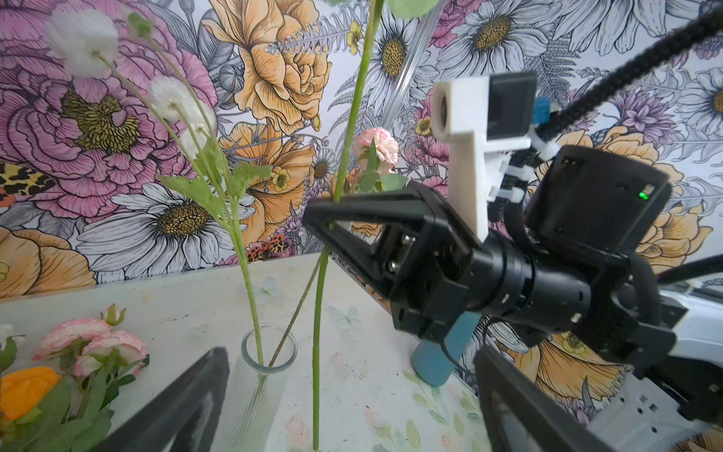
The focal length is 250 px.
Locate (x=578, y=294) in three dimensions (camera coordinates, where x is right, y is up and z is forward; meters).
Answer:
(0.156, -0.049, 0.174)

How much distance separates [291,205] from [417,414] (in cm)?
60.7

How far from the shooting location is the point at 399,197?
17.3 cm

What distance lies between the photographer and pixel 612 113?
57.6 centimetres

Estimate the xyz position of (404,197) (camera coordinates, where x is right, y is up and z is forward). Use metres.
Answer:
(0.036, 0.013, 0.173)

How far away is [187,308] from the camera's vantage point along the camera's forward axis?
0.542 metres

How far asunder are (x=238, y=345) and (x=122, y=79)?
48.7cm

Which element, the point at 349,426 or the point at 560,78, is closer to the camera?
the point at 349,426

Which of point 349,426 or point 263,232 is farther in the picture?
point 263,232

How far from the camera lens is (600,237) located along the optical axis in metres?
0.155

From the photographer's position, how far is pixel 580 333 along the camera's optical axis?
7.38 inches

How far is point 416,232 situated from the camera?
0.154 meters

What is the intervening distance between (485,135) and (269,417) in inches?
14.80

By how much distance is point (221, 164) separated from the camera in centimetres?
28.3

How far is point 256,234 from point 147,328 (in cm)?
33.6

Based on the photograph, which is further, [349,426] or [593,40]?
[593,40]

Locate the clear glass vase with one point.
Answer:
(268, 348)

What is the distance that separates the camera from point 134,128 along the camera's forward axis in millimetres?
457

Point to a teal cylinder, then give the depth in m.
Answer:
(438, 364), 0.623 m
